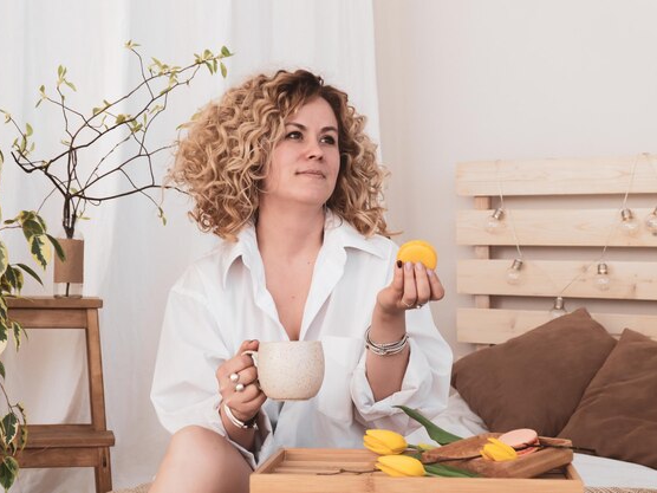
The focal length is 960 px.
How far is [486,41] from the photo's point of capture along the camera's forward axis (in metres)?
3.25

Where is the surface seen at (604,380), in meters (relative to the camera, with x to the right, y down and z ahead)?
(0.73, 0.35, 2.52)

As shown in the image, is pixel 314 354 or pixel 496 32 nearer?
pixel 314 354

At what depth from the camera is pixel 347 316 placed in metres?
1.86

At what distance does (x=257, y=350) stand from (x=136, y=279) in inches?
37.4

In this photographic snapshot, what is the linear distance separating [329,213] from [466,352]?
1384mm

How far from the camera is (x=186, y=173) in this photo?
6.84 feet

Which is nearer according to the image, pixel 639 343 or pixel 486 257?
pixel 639 343

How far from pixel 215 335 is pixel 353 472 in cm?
67

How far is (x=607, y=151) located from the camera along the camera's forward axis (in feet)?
9.93

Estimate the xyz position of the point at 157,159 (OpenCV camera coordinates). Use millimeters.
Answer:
(-429, -220, 2406)

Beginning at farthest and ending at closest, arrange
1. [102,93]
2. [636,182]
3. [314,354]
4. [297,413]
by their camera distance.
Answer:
[636,182], [102,93], [297,413], [314,354]

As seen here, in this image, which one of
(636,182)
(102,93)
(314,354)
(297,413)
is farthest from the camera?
(636,182)

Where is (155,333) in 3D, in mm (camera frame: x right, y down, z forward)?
(-433, 219, 2394)

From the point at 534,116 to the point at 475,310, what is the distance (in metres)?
0.67

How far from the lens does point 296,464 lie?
1249 mm

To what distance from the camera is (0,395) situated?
210 centimetres

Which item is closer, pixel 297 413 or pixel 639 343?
pixel 297 413

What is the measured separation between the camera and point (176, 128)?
2388mm

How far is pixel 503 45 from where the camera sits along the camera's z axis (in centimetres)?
322

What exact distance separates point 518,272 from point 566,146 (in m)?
0.45

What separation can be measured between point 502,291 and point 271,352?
73.4 inches

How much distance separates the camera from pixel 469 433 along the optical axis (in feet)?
8.35
